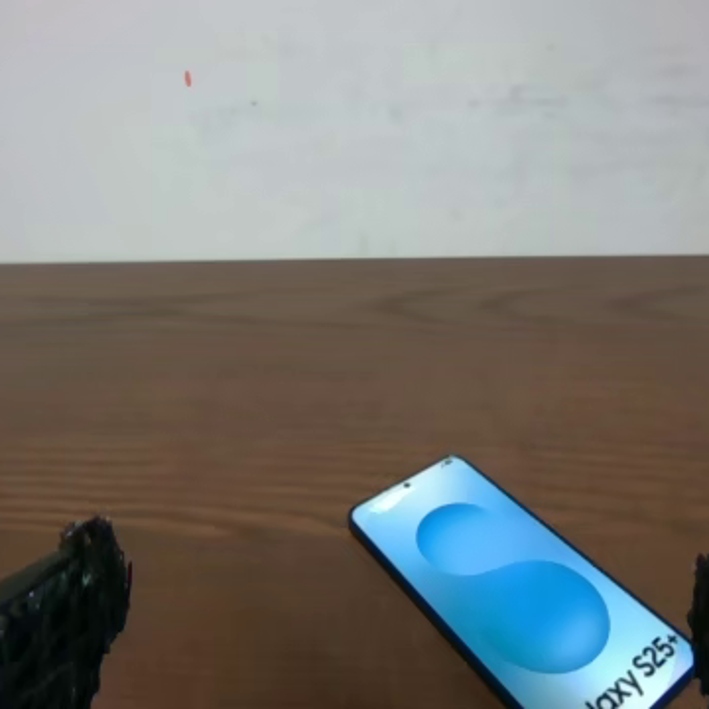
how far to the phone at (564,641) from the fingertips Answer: 19.4 centimetres.
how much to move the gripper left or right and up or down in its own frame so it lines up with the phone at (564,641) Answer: Right by 6.3 centimetres, down by 14.6 centimetres.
